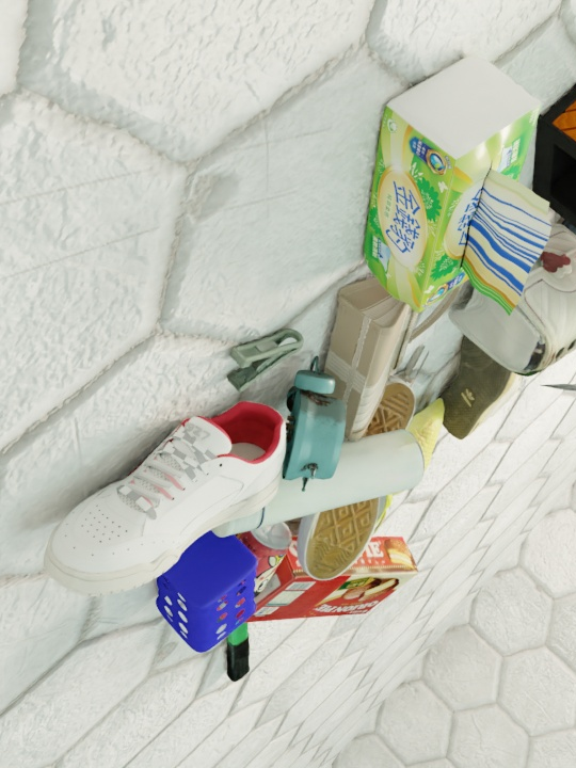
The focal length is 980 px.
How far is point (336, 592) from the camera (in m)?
1.212
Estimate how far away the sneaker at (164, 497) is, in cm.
80.1
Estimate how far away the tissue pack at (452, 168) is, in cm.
80.1
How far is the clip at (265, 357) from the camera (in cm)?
83.8
